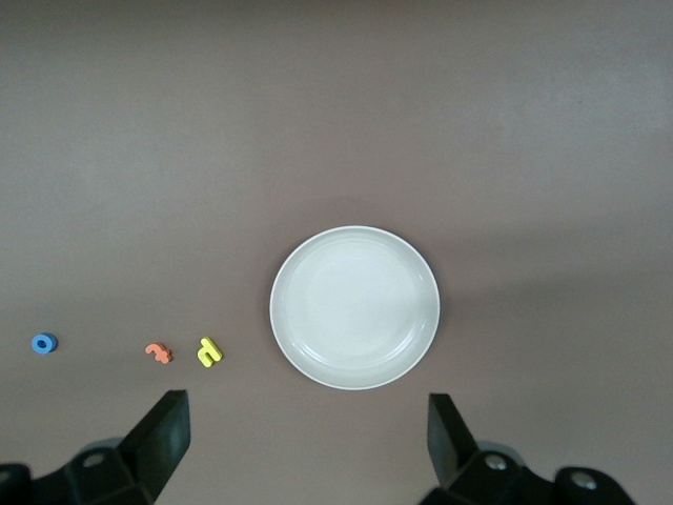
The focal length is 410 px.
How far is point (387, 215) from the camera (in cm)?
48.0
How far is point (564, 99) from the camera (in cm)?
46.1
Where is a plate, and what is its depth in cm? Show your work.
Position in the image: (353, 307)
Opposite edges: (270, 307), (439, 307)
Apparent size = 439 - 270 = 169 px
Real size: about 19.7 cm
Distance = focal length * real size / apparent size = 410 * 19.7 / 169 = 47.8 cm
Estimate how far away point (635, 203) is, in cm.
47.9
